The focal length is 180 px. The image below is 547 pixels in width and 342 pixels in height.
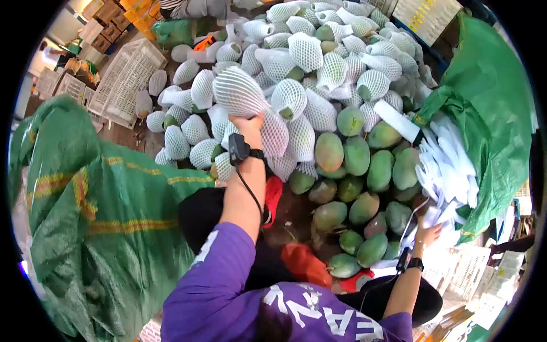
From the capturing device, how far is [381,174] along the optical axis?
54.8cm

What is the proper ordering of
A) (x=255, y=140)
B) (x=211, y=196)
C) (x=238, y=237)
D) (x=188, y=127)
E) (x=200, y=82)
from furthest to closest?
(x=188, y=127) → (x=200, y=82) → (x=255, y=140) → (x=211, y=196) → (x=238, y=237)

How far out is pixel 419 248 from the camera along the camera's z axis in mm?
372

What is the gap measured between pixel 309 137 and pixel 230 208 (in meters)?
0.40

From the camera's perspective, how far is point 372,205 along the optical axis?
0.61 meters

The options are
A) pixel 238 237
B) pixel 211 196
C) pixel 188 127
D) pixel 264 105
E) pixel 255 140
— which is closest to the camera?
pixel 238 237

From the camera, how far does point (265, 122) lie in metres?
0.56

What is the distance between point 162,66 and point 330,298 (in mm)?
1483

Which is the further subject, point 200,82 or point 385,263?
point 200,82

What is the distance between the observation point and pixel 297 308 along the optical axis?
0.21m

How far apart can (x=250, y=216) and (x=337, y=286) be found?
64.5cm

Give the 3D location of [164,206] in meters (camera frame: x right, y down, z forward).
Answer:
(-0.283, 0.088, 0.369)

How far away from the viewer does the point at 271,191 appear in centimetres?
67.0

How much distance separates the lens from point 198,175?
632 mm

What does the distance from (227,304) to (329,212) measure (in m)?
0.55

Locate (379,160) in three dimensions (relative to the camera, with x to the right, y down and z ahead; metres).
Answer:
(0.380, -0.043, 0.568)

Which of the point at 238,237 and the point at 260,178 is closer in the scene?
the point at 238,237

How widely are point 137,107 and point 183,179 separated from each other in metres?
0.71

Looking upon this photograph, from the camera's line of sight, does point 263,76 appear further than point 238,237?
Yes

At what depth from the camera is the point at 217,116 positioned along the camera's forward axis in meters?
0.68

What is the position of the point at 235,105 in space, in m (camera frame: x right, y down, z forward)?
(-0.111, -0.182, 0.448)

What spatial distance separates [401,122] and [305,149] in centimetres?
39.2

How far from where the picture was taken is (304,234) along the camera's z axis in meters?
0.71
